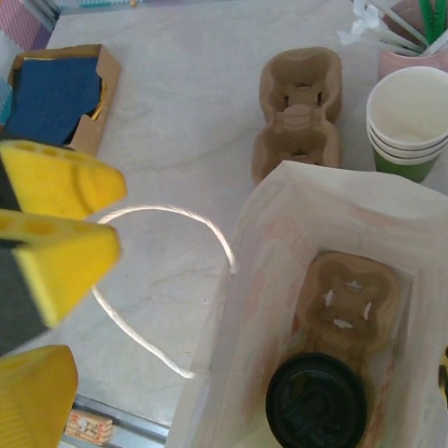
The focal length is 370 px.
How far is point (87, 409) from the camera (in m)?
0.501
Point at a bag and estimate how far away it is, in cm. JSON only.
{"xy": [367, 205], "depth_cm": 25.0}
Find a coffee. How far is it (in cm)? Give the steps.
Pixel: (315, 403)
Endpoints: (266, 399), (365, 399)
Size in pixels = 365 - 266 = 99 px
Physical size ≈ 8.6 cm
Depth = focal length * physical size / size in pixels = 370 * 8.6 / 99 = 32.1 cm
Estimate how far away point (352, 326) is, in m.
0.437
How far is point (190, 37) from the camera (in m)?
0.672
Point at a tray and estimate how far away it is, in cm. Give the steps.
Pixel: (299, 112)
Endpoints: (263, 114), (337, 117)
Size in pixels = sqrt((337 - 263)^2 + (117 - 114)^2) = 74 px
Physical size ≈ 9.7 cm
Depth = focal length * physical size / size in pixels = 370 * 9.7 / 74 = 48.5 cm
